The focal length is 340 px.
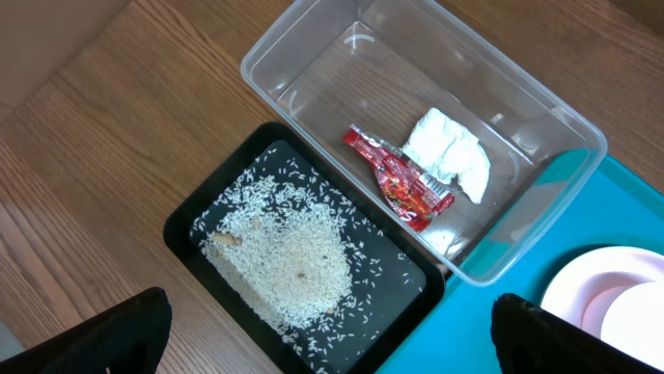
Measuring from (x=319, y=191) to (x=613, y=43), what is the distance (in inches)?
16.34

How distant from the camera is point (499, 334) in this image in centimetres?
9.2

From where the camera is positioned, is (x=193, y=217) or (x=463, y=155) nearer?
(x=463, y=155)

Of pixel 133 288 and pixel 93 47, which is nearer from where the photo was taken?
pixel 133 288

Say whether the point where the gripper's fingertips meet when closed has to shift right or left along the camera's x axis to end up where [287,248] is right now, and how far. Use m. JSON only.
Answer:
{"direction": "left", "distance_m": 0.053}

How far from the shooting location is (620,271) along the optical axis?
1.188ft

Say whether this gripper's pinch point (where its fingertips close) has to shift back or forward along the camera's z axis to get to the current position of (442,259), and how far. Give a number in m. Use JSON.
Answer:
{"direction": "forward", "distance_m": 0.218}

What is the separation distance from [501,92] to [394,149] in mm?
124

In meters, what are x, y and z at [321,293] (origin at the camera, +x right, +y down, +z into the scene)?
(-0.014, 0.121, 0.388)

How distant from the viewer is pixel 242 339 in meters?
0.391

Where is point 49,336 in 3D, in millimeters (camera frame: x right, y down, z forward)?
(-346, 179, 406)

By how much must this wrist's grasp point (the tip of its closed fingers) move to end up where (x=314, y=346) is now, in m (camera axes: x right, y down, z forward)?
(-0.020, 0.146, 0.287)

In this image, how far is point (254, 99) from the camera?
43.5cm

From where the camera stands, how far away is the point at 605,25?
424 mm

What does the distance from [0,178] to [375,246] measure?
0.498 metres

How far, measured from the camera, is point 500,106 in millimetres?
367

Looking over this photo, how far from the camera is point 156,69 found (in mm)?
451

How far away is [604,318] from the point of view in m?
0.322

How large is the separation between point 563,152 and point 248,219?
1.167ft

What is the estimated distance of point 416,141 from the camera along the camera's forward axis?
379mm

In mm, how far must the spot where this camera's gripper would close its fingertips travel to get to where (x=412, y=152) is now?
306

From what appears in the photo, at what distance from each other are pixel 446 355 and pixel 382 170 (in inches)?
8.56

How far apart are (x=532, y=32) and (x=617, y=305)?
331 mm

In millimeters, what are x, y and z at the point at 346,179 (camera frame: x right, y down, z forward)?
(15, -11, 399)

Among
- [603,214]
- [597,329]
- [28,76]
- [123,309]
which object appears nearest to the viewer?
[123,309]

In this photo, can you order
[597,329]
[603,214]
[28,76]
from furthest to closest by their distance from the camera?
[28,76]
[603,214]
[597,329]

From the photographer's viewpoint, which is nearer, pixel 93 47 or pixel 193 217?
pixel 193 217
